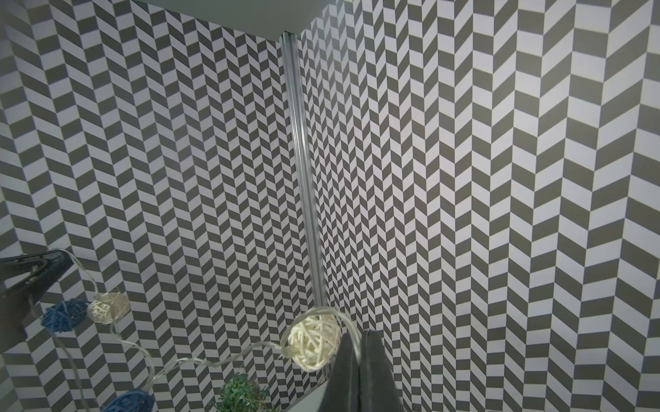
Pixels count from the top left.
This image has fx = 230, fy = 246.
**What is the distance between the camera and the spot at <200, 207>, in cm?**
approximately 53.6 cm

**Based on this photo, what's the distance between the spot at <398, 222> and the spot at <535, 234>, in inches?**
approximately 7.9 in

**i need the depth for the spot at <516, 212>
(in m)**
approximately 0.294 m

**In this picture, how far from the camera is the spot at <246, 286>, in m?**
approximately 0.606 m

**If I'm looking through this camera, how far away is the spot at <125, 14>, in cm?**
approximately 44.8 cm

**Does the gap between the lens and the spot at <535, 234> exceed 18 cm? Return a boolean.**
true

